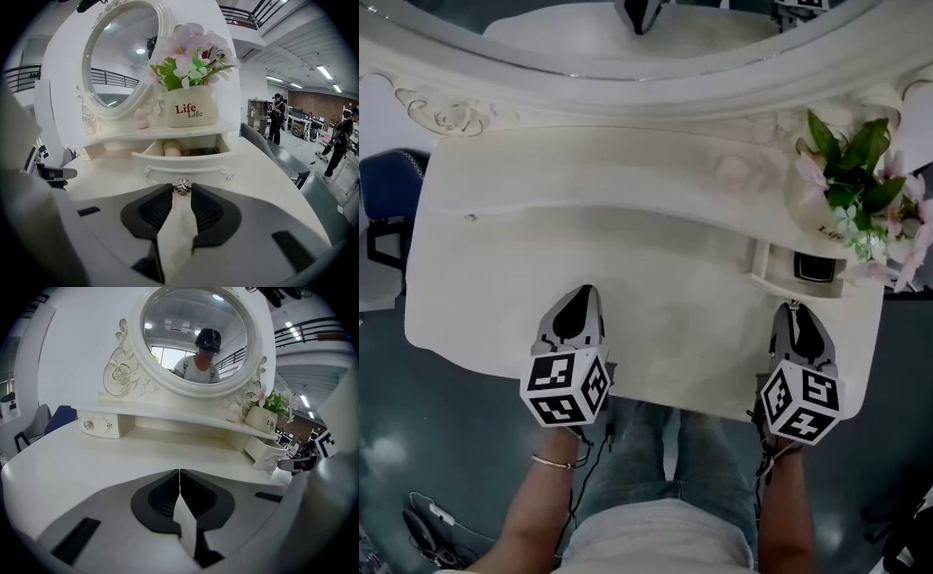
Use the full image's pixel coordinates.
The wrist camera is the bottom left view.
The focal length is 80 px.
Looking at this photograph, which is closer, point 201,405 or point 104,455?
point 104,455

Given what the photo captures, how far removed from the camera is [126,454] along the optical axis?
0.554 ft

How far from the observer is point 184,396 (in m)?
0.277

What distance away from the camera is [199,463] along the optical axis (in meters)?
0.189

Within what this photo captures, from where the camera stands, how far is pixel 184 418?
18.9cm

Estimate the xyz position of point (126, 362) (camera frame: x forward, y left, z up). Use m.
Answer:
(0.216, 0.177, 0.227)

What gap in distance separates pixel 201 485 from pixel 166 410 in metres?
0.202

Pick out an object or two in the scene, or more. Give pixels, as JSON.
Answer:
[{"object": "round mirror", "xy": [193, 334]}]

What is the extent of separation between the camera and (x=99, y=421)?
0.175 meters

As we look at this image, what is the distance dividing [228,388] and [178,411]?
0.641 ft

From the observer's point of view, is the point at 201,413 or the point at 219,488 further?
the point at 201,413

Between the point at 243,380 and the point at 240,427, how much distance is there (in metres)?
0.199

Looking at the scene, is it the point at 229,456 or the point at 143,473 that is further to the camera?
the point at 229,456

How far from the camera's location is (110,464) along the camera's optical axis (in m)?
0.133

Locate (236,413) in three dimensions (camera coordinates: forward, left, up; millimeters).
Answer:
(241, -185, 49)

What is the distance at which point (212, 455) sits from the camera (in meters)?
0.225

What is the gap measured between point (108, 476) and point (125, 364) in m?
0.323

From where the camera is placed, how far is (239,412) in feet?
0.800
